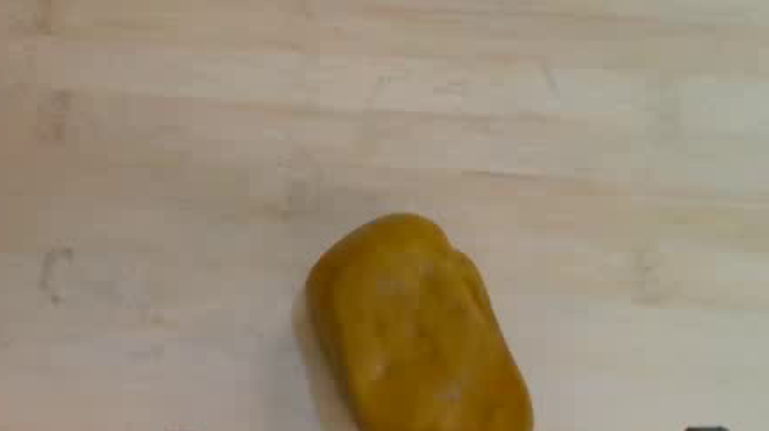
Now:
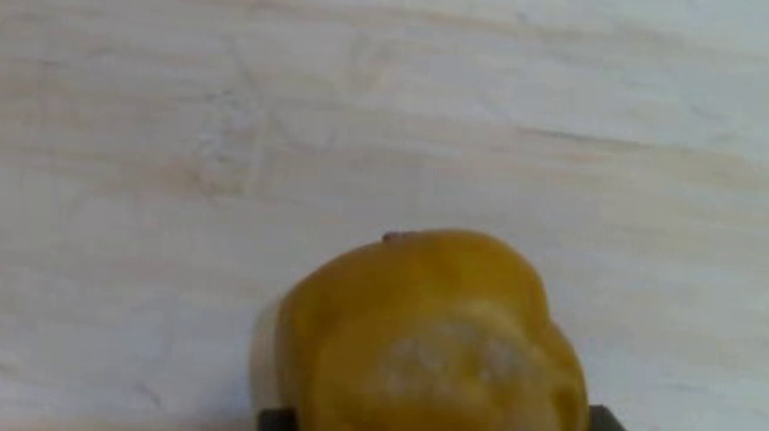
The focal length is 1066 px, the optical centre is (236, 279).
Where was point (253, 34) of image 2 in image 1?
[302, 128]
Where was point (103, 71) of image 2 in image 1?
[215, 154]
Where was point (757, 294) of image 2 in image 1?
[610, 255]
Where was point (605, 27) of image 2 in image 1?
[508, 113]
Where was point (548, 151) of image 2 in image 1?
[480, 183]
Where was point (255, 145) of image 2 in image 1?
[307, 190]
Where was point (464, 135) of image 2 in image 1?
[430, 177]
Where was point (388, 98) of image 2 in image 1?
[383, 159]
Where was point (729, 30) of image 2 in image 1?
[581, 111]
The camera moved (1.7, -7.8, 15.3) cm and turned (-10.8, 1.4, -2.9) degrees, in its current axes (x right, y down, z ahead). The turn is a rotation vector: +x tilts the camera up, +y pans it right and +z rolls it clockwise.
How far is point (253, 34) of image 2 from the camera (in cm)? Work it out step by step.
Match in image 1: (302, 128)
Lens distortion: small
Without the rotation = (302, 128) rotated by (10.8, -1.4, 2.9) degrees = (291, -82)
Disparity in y = -82 - 34 = -116 px
Pixels from centre = -82 - 279 = -361 px
Depth = (focal length × move down - pixels from centre × move ahead) / disparity = (1066 × (-7.8) - (-361) × 15.3) / (-116) = (-8314.8 - (-5523.3)) / (-116) = -2791.5 / (-116) = 24.1 cm
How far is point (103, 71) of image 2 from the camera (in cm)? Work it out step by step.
Match in image 1: (215, 154)
Lens distortion: small
Without the rotation = (215, 154) rotated by (10.8, -1.4, 2.9) degrees = (199, -59)
Disparity in y = -59 - 71 = -130 px
Pixels from centre = -59 - 279 = -338 px
Depth = (focal length × move down - pixels from centre × move ahead) / disparity = (1066 × (-7.8) - (-338) × 15.3) / (-130) = (-8314.8 - (-5171.4)) / (-130) = -3143.4 / (-130) = 24.2 cm
